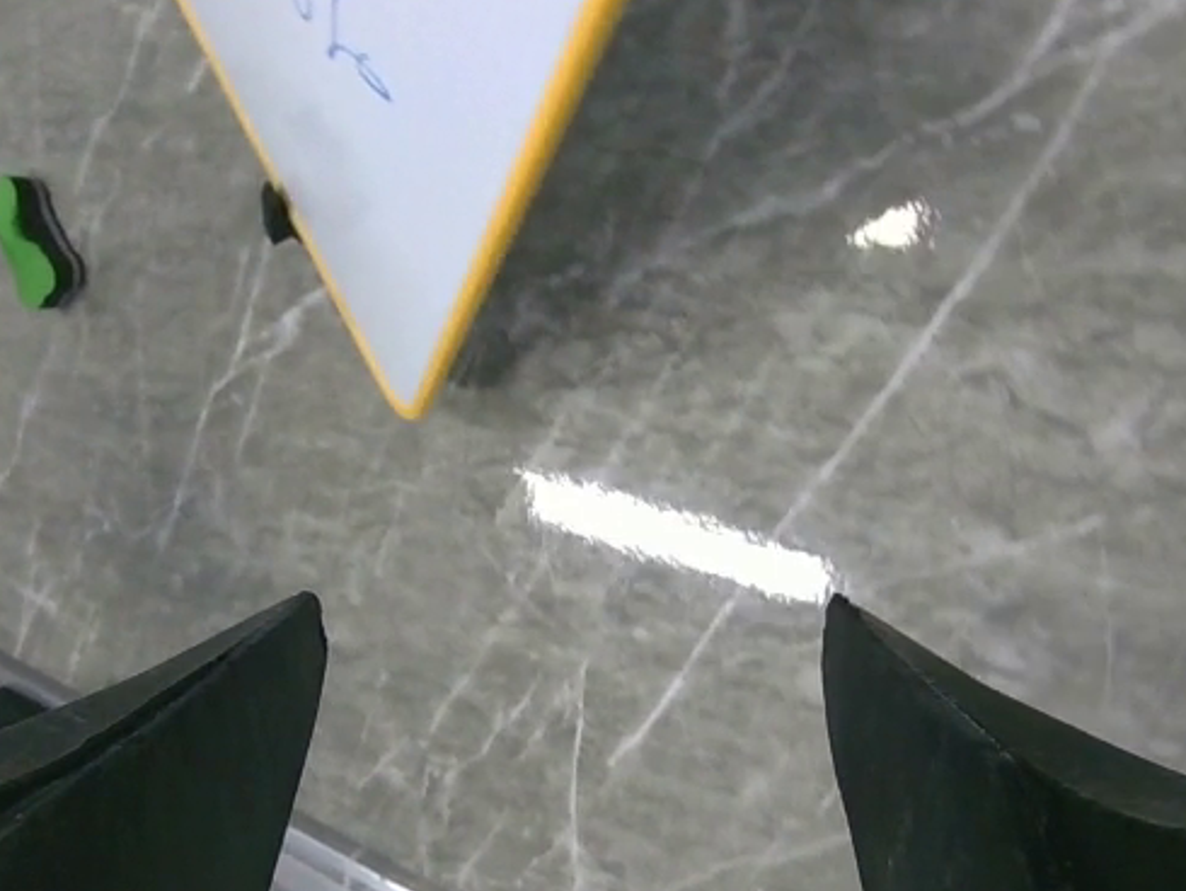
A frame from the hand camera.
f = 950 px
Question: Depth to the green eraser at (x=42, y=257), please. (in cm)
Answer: 51.6 cm

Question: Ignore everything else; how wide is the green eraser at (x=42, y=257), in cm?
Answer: 3.5 cm

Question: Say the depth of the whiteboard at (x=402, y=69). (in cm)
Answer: 27.4 cm

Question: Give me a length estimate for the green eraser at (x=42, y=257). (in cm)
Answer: 7.7 cm

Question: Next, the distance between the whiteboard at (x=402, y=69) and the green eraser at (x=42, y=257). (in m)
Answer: 0.348 m

